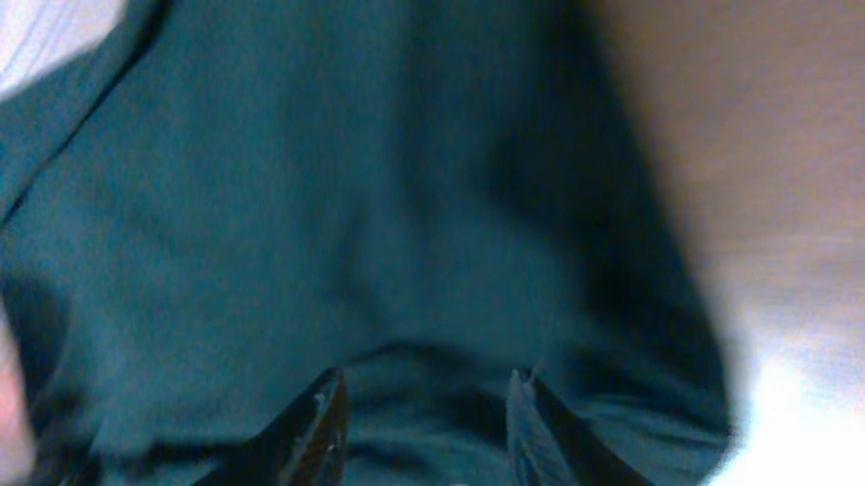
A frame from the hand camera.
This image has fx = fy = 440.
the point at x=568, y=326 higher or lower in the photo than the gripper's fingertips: higher
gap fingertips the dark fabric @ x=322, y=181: 127 mm
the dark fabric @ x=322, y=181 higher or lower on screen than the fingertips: higher
